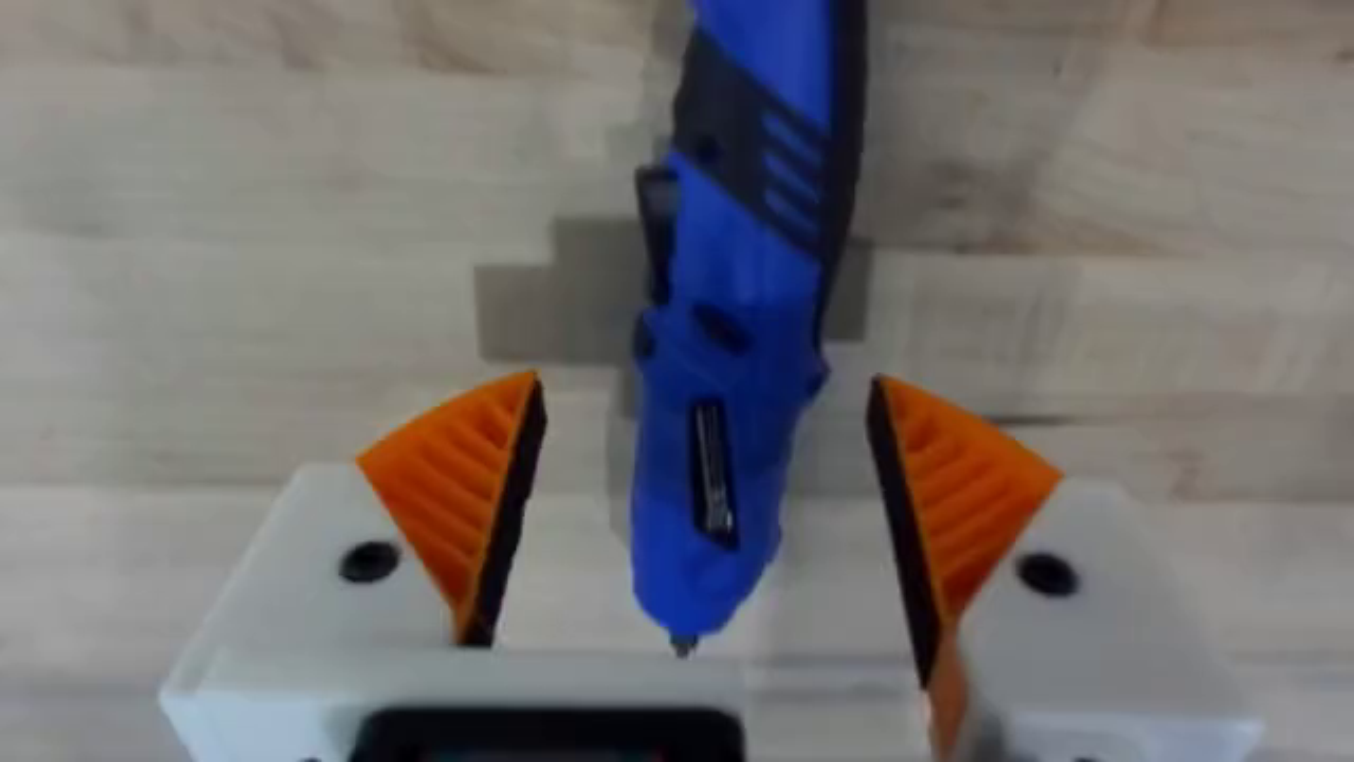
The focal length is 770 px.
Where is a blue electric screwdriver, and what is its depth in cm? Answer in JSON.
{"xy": [749, 189], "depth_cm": 18.2}
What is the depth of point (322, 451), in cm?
25.9
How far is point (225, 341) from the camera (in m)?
0.239
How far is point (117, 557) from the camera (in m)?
0.280
